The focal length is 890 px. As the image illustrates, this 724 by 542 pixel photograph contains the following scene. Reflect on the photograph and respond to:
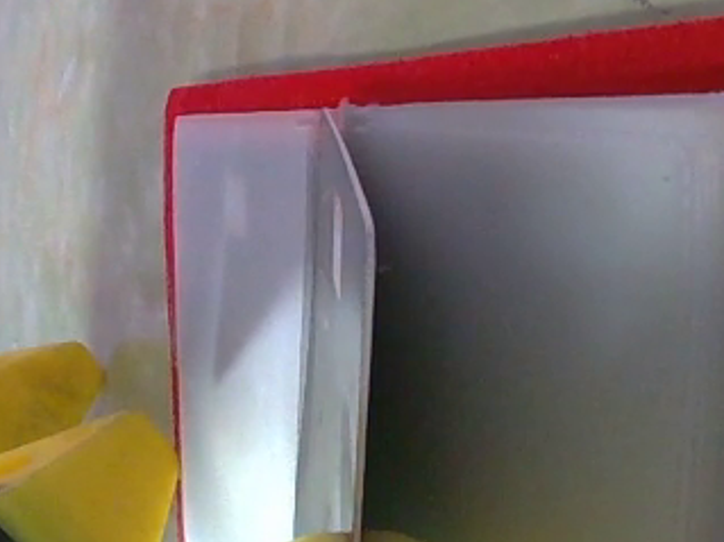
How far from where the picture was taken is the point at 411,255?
0.370 ft

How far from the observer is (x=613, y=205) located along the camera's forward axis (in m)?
0.08

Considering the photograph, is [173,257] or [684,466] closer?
[684,466]

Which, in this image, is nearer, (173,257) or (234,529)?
(234,529)

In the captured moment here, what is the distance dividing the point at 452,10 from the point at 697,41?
0.04 meters

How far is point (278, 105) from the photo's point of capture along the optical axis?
14.9 cm

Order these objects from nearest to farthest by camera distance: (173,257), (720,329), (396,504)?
(720,329) < (396,504) < (173,257)

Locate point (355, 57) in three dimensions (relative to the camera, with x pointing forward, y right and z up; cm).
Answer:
(13.1, -0.1, 3.2)

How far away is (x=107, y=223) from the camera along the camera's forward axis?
0.823 feet

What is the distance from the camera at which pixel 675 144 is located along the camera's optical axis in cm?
7.7

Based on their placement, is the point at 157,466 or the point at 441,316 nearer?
the point at 441,316

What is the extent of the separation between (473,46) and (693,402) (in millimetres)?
51

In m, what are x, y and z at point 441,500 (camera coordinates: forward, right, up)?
(0.109, 0.010, -0.028)

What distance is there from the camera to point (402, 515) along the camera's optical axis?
4.61 inches

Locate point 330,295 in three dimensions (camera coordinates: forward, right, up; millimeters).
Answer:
(128, -5, -3)

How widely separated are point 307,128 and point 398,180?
0.087ft

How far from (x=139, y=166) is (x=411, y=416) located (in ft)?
0.44

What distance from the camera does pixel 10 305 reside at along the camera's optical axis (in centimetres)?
40.3

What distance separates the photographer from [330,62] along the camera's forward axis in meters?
0.14

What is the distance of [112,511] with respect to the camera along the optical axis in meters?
0.15

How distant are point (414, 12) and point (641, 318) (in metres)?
0.06

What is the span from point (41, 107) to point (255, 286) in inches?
8.48

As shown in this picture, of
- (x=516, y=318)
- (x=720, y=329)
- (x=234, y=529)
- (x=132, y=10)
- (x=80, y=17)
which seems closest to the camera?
(x=720, y=329)
